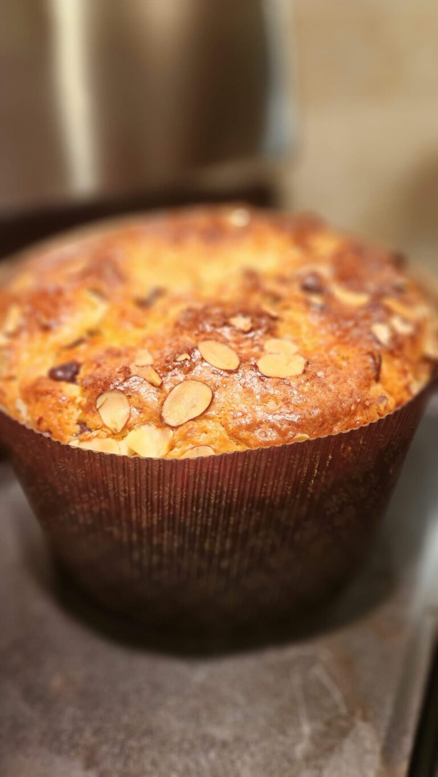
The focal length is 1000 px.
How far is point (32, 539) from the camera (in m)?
0.459
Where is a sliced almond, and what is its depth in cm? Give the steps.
Location: (104, 446)
Opposite edges: (71, 442), (128, 449)
Span in pixels = sqrt((128 - 71)^2 + (449 - 442)^2) = 57 px
Actual span: about 2.0 cm
Depth = focal length * actual span / span in pixels = 1000 * 2.0 / 57 = 35.1 cm
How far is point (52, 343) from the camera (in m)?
0.390
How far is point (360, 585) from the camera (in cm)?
42.8
